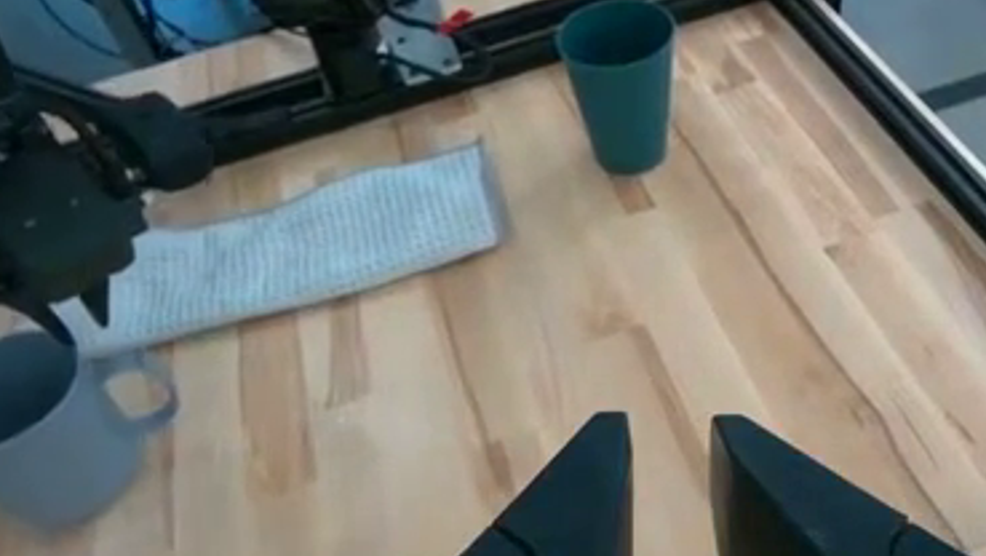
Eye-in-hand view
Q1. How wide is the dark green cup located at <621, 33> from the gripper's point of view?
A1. Looks like 6.6cm.

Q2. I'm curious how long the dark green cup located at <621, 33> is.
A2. It comes to about 12.1cm.

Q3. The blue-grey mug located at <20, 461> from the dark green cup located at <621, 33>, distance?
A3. Close to 45.1cm.

